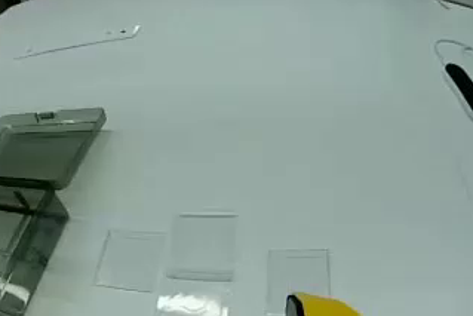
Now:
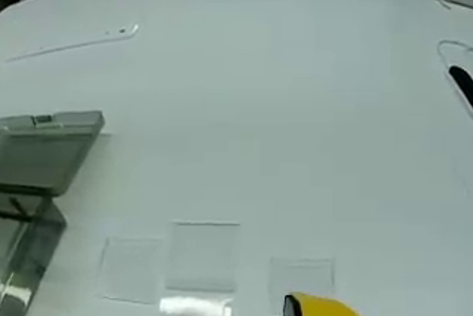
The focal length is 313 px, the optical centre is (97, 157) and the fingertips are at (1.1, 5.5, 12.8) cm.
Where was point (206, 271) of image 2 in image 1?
[206, 261]
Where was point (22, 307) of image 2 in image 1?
[25, 298]
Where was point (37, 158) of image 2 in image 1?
[40, 153]
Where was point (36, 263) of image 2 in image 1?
[39, 254]
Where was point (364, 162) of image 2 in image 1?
[359, 158]
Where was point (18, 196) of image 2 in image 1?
[22, 190]
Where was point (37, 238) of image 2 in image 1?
[40, 230]
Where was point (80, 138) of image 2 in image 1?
[82, 135]
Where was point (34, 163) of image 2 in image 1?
[38, 159]
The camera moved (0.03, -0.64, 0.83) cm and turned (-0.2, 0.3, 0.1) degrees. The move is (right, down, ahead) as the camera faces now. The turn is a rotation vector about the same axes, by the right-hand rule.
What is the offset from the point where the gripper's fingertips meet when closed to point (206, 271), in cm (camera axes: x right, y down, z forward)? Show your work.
Match in image 1: (206, 261)
Lens distortion: too large to triangulate
Estimated depth ≈ 21.0 cm
Right of the camera ≈ 8.1 cm
Down from the camera ≈ 8.5 cm
Offset = (right, down, depth) - fingertips = (8.1, 8.5, 21.0) - (1.1, 5.5, 12.8) = (7.0, 3.0, 8.2) cm
If I closed now, would that point be between the fingertips? no
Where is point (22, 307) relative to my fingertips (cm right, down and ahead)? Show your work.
Match in image 1: (25, 298)
Lens distortion: too large to triangulate
Estimated depth ≈ 22.6 cm
Right of the camera ≈ -6.0 cm
Down from the camera ≈ 12.1 cm
Offset = (right, down, depth) - fingertips = (-6.0, 12.1, 22.6) - (1.1, 5.5, 12.8) = (-7.1, 6.6, 9.8) cm
If I closed now, would that point be between the fingertips? no
